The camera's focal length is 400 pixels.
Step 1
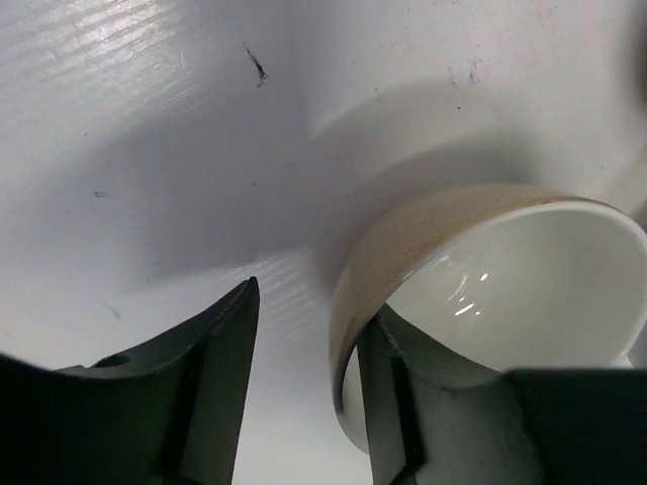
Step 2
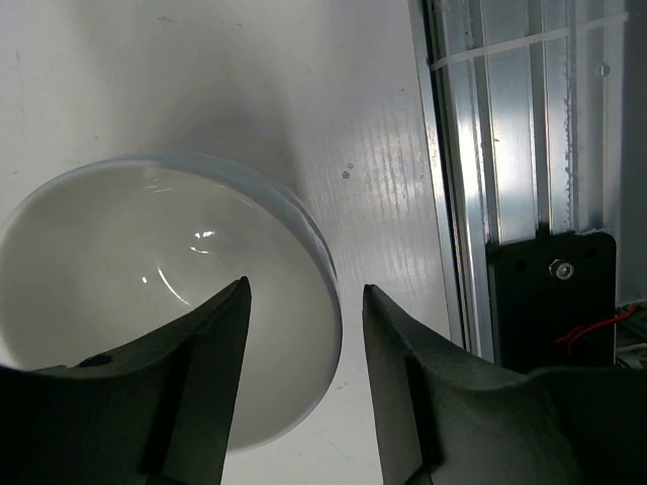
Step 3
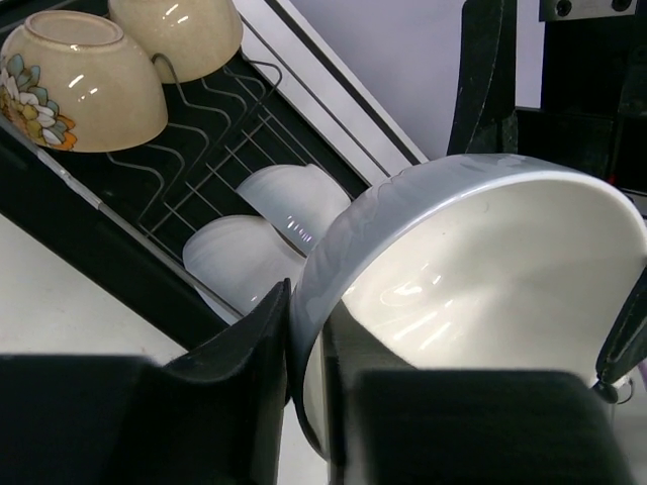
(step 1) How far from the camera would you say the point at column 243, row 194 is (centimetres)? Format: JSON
{"estimate_cm": 14.8}
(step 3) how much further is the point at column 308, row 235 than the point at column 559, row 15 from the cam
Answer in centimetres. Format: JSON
{"estimate_cm": 16.0}
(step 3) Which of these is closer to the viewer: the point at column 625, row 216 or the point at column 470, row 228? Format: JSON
{"estimate": "point at column 625, row 216"}
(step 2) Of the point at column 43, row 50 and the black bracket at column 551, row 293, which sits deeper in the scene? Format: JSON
{"estimate": "black bracket at column 551, row 293"}
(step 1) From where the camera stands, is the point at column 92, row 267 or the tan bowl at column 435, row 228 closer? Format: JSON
{"estimate": "tan bowl at column 435, row 228"}
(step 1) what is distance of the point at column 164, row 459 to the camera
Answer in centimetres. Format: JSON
{"estimate_cm": 6.8}
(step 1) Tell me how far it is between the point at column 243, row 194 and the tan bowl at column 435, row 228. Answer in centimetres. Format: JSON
{"estimate_cm": 7.2}
